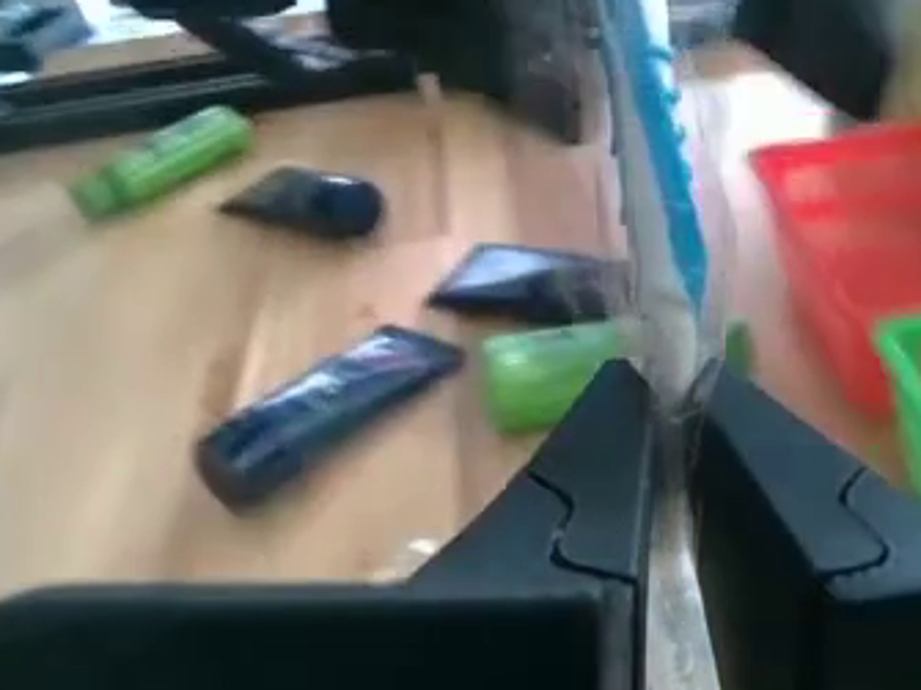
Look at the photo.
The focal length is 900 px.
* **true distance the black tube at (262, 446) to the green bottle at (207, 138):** 10.4 inches
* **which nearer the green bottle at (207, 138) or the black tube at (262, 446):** the black tube
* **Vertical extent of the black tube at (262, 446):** 1.0 inches
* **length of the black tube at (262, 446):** 3.9 inches
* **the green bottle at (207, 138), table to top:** 1.0 inches
